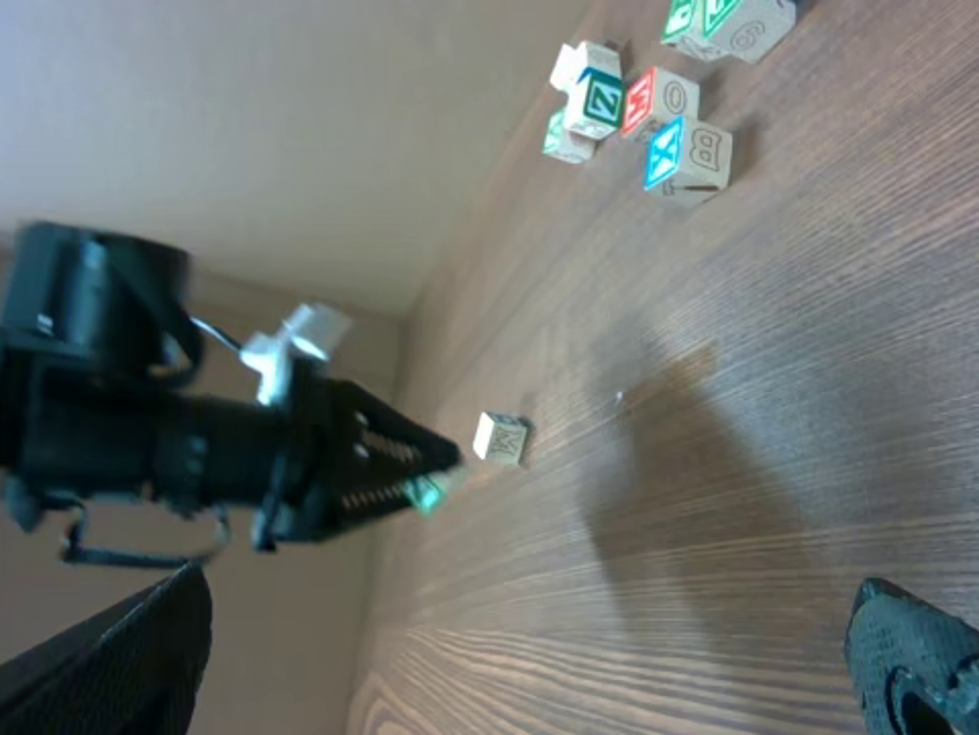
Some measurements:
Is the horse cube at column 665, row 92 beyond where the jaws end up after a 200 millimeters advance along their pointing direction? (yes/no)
Yes.

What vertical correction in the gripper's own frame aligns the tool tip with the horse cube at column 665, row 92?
5.8 centimeters up.

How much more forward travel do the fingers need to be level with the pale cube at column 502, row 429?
Approx. 35.5 centimeters.

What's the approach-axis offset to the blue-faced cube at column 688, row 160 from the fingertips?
Approx. 25.5 centimeters.

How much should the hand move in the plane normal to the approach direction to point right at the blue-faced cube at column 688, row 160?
7.4 centimeters right and 3.0 centimeters up.

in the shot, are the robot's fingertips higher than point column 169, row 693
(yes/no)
Yes.

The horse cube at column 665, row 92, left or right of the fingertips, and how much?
7.1 centimeters right.

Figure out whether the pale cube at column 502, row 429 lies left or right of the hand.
Left.

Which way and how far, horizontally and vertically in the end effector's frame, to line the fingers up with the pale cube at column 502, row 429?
2.2 centimeters left and 17.5 centimeters down.

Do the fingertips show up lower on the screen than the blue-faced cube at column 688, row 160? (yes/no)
Yes.

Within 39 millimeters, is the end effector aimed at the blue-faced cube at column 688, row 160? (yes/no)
No.

